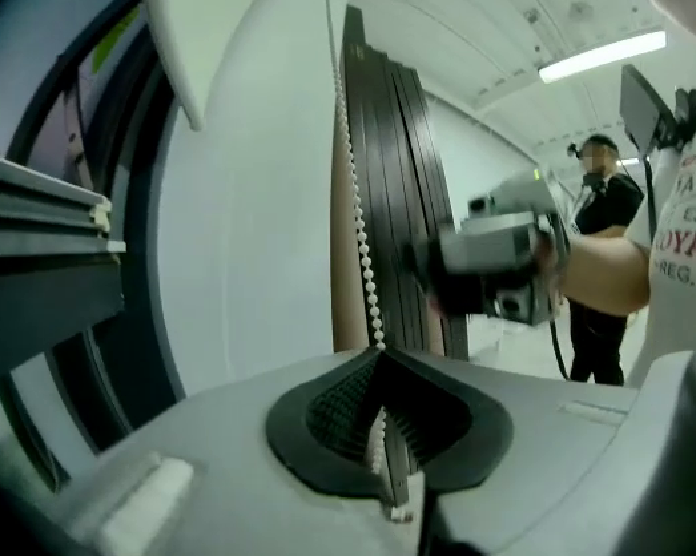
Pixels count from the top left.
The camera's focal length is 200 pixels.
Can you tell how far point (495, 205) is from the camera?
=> 15.6 centimeters
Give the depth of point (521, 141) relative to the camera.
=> 205.9 centimeters
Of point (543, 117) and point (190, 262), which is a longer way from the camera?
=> point (543, 117)
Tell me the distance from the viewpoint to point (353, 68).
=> 35.8 centimeters
